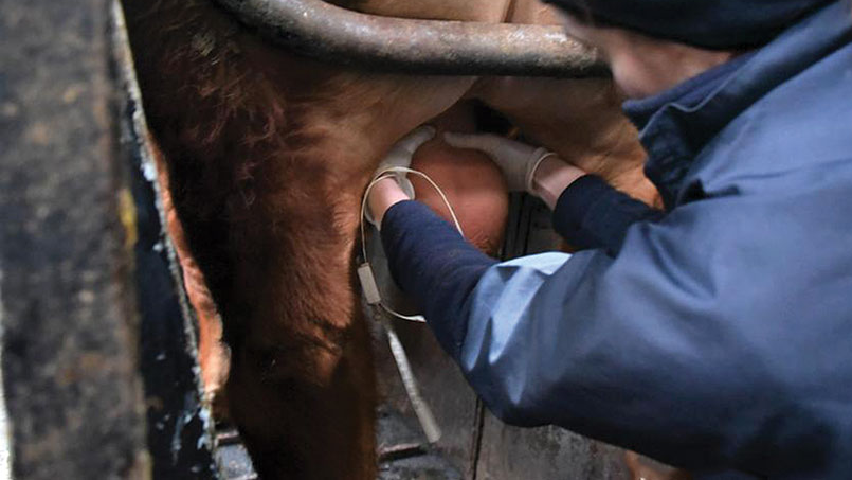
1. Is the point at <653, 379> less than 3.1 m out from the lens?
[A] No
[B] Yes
B
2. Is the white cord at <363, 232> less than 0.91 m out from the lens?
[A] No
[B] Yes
A
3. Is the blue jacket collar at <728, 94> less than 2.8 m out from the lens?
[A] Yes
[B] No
A
